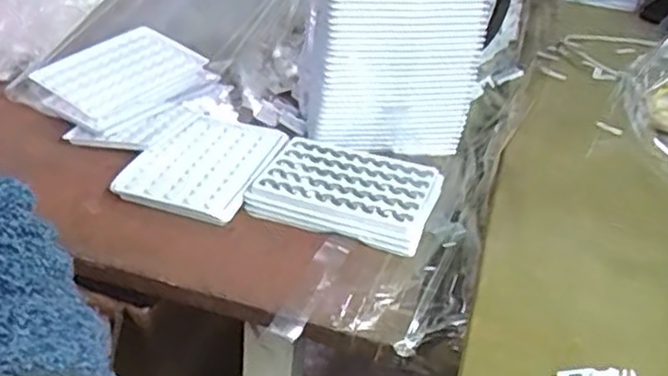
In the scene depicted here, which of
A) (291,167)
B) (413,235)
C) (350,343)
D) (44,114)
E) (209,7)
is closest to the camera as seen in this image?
(350,343)

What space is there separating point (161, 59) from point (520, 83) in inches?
13.03

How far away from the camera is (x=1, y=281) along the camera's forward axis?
0.276 meters

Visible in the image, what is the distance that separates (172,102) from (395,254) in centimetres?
24.5

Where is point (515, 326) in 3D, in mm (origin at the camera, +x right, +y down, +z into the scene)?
(95, 72, 369)

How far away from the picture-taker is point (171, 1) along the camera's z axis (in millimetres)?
808

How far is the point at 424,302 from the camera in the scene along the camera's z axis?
1.456 ft

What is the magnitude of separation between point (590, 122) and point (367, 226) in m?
0.198

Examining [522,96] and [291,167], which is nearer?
[291,167]

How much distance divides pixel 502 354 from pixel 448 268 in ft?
0.394

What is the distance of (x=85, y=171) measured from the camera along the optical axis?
0.549m

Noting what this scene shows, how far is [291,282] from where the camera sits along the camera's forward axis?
452 millimetres

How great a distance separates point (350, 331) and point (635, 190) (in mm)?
214

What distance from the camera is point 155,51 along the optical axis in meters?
0.663

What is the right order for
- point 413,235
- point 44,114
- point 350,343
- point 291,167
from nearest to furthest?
point 350,343
point 413,235
point 291,167
point 44,114

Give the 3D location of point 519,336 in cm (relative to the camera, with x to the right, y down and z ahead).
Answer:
(9.5, 7.7, 36.3)

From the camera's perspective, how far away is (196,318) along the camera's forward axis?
555 millimetres

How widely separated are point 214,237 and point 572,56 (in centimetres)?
42.3

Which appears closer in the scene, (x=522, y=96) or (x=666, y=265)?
(x=666, y=265)

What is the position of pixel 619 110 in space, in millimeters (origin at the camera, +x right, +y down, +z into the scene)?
(163, -44, 403)

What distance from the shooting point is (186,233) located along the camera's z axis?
492 mm

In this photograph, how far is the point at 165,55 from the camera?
25.99 inches

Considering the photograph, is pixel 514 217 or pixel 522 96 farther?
pixel 522 96
